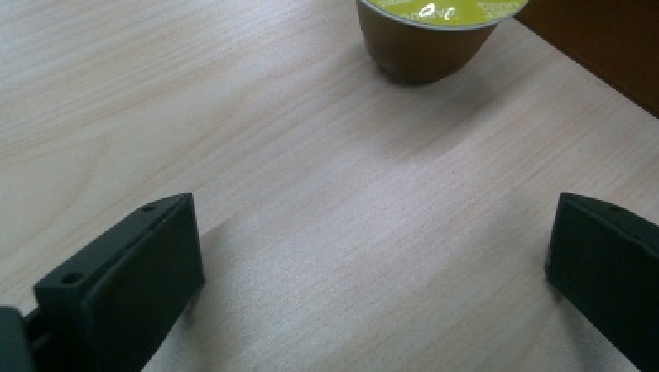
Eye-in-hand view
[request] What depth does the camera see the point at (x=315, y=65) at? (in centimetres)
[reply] Around 13.5 centimetres.
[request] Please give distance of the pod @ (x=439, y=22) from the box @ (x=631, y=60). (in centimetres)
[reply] Around 7.8 centimetres.
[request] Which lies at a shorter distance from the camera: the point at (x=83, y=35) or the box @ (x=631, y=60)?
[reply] The box @ (x=631, y=60).
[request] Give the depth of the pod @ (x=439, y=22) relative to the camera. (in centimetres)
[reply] Around 9.0 centimetres.
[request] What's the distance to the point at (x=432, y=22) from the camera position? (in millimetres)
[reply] Around 90 millimetres.
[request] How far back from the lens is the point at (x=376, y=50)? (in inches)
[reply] Around 4.6 inches.
